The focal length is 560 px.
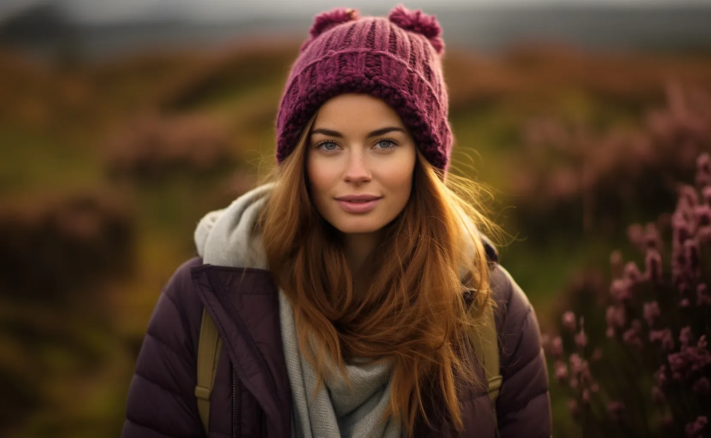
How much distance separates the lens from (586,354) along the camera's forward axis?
2.84 m

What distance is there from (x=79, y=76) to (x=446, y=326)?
380 cm

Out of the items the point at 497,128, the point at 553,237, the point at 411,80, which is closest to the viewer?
the point at 411,80

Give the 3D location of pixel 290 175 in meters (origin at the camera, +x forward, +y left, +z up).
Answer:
(1.92, 0.22, 0.15)

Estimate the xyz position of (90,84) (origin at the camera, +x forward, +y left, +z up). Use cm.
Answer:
(449, 211, 108)

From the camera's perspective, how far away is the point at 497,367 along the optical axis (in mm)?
2053

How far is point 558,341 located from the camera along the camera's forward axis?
256 cm

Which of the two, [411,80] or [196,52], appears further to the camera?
[196,52]

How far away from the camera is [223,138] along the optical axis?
445cm

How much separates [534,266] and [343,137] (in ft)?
7.42

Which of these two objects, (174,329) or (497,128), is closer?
(174,329)

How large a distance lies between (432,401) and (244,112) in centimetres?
338

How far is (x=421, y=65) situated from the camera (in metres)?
1.94

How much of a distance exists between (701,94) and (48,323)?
179 inches

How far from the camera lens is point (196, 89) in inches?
189

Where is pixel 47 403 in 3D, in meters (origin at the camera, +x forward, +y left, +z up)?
(3.41, 1.87, -1.12)

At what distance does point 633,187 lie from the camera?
347 centimetres

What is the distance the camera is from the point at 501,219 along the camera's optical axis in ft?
12.5

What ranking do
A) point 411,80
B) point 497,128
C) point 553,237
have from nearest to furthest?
point 411,80 < point 553,237 < point 497,128

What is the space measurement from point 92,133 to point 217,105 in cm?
103

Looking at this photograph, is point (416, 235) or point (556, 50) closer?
point (416, 235)

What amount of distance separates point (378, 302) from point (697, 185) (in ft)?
7.10

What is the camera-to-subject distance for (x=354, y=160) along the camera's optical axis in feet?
6.04
